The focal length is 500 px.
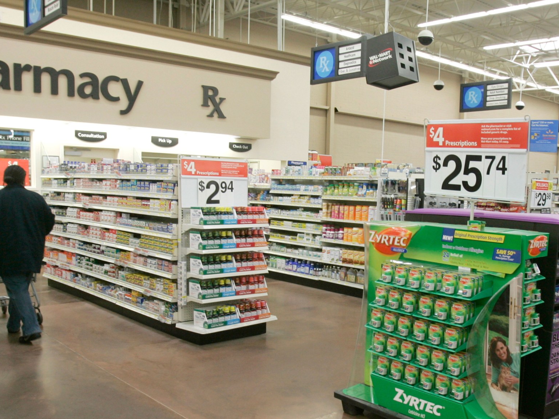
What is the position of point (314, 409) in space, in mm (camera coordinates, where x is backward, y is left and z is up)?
(-3861, -274, -1558)

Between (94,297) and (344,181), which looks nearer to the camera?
(94,297)

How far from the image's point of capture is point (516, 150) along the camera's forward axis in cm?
335

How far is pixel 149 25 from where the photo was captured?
1116 centimetres

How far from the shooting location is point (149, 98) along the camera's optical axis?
1072 centimetres

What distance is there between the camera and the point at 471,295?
313cm

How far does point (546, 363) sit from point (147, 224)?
169 inches

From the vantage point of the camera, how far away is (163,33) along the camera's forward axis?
11.4 metres

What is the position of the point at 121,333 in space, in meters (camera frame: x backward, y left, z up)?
(-5.66, 1.82, -1.43)

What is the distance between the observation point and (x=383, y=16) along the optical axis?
16.5 meters

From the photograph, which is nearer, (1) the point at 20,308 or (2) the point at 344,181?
(1) the point at 20,308

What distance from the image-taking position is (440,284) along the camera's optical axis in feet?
10.9

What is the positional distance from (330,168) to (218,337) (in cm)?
410

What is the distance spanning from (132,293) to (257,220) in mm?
1972

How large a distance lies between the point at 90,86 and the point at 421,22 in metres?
12.0

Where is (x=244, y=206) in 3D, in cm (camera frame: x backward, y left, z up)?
(-585, 42, 4)

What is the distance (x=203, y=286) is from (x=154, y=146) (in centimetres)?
691

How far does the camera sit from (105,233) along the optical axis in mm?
6767

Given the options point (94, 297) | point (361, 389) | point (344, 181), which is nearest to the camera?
point (361, 389)

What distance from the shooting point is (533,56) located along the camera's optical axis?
20.8 meters

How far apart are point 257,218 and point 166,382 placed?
212cm

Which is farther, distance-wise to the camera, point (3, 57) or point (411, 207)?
point (3, 57)

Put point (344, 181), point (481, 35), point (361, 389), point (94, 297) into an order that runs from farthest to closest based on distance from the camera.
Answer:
point (481, 35), point (344, 181), point (94, 297), point (361, 389)
